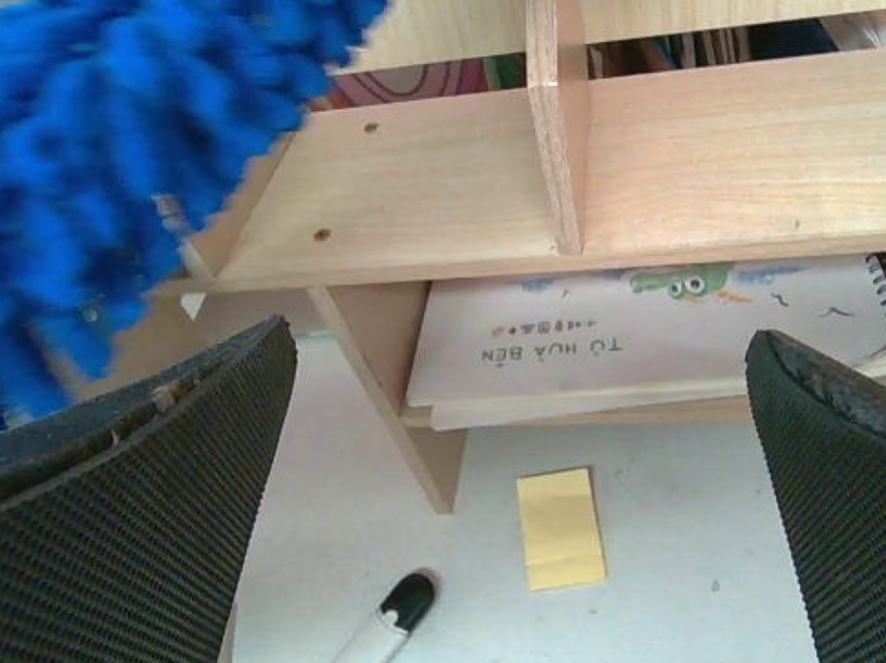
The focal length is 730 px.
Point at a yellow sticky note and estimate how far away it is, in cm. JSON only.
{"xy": [559, 523], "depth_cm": 49.2}
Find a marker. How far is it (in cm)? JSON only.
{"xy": [390, 623], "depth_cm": 45.3}
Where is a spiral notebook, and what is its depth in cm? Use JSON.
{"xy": [512, 349], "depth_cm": 43.6}
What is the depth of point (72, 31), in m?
0.140
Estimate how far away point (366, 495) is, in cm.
54.1
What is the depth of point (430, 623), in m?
0.464
